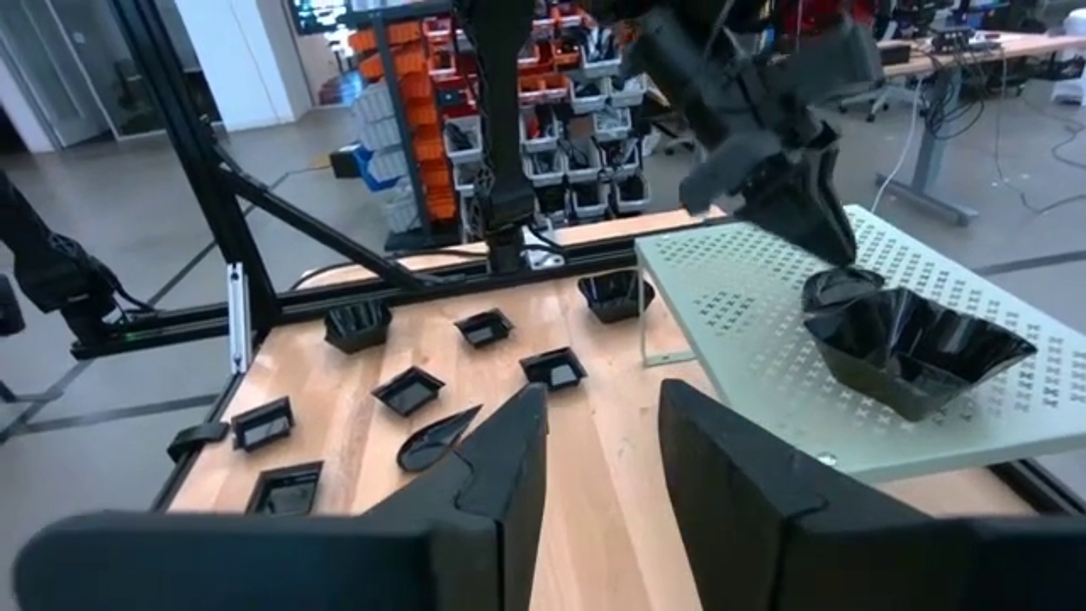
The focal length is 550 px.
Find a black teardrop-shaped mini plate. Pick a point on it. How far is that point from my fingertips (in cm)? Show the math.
Where the fingertips would meet: pixel (598, 401), depth ≈ 10.9 cm
Black teardrop-shaped mini plate: pixel (428, 443), depth ≈ 53.0 cm
Forward = object depth - fingertip depth = 53.0 - 10.9 = 42.1 cm
Right of the fingertips ≈ -12.3 cm
Down from the fingertips ≈ 11.3 cm
Straight-line distance = √(forward² + right² + down²) = √(42.1² + (-12.3)² + 11.3²) = 45.3 cm
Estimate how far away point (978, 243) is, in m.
2.33
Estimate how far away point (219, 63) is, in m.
4.80
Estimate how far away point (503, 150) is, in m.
0.70
